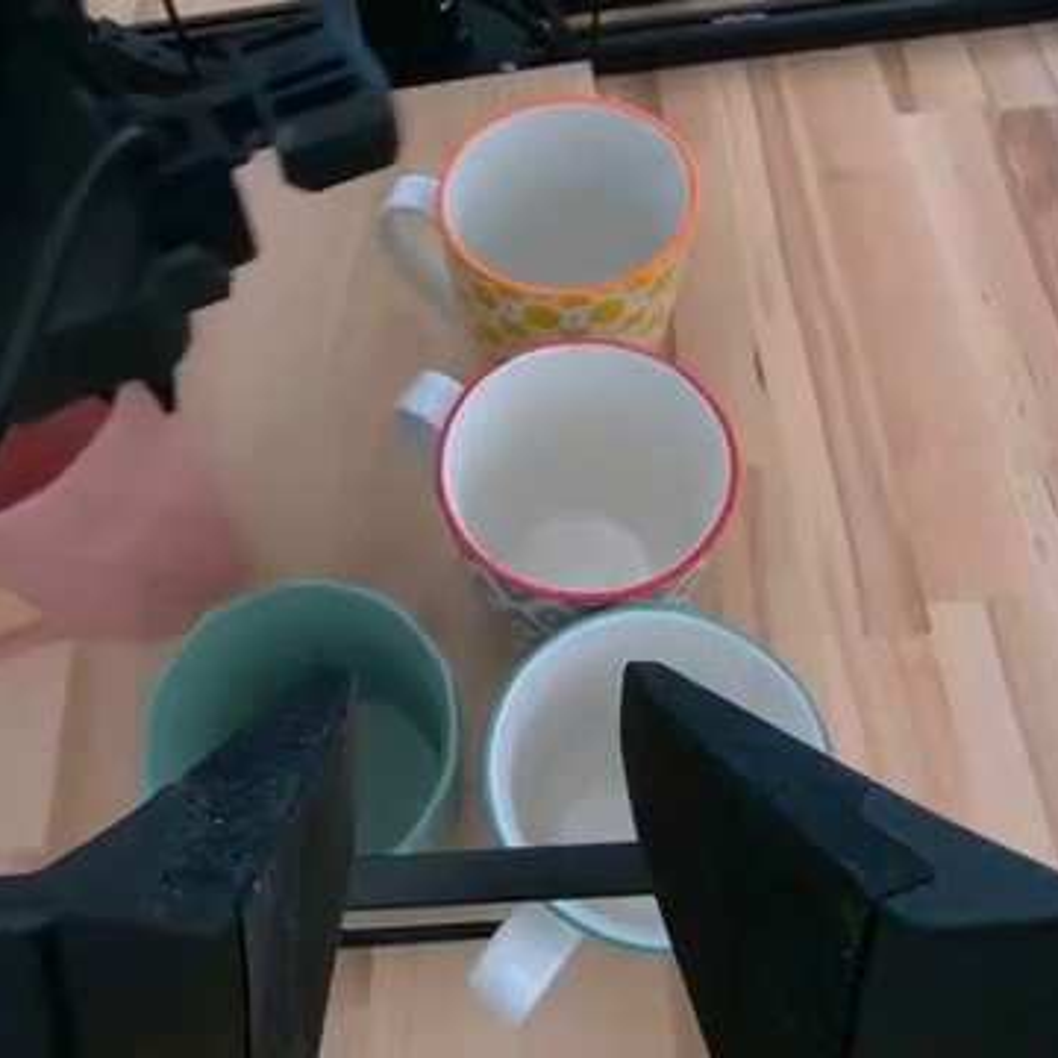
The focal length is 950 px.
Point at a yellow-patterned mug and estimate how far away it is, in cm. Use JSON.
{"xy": [556, 207], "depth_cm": 34.8}
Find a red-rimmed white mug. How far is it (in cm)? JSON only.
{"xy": [577, 445], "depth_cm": 32.3}
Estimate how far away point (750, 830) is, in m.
0.074
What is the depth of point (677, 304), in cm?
46.6
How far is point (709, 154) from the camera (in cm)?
50.2
